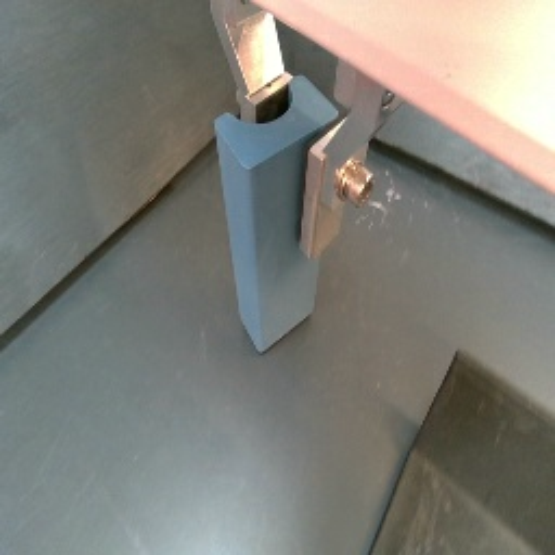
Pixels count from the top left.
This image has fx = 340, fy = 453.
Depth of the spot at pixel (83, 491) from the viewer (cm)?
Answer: The depth is 16.3 centimetres.
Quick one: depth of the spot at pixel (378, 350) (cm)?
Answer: Its depth is about 19.0 centimetres.
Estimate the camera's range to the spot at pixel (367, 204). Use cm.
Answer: Maybe 24.4 centimetres.
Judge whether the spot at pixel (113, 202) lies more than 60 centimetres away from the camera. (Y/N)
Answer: N
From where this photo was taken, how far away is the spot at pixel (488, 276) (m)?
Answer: Approximately 0.209 metres.
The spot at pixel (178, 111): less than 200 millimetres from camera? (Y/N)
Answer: N
